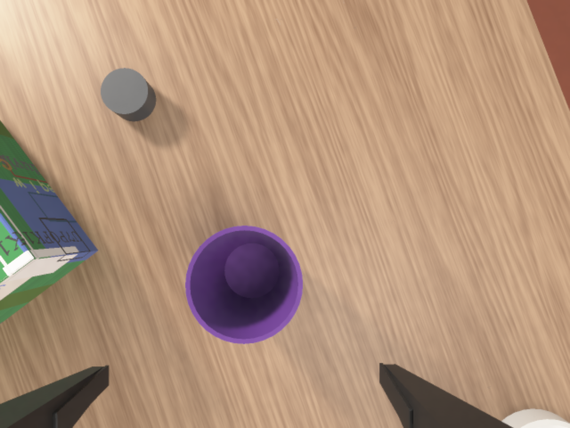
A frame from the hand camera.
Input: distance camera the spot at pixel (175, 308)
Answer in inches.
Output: Maybe 12.0 in.
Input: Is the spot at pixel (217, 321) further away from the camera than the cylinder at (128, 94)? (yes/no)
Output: No.
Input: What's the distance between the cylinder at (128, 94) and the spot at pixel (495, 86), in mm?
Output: Just about 320 mm.
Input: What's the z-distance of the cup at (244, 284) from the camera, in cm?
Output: Approximately 30.4 cm.
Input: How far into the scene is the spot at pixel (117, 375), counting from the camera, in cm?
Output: 30.2 cm, roughly.
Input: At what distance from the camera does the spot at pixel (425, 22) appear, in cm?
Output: 32.3 cm or so.
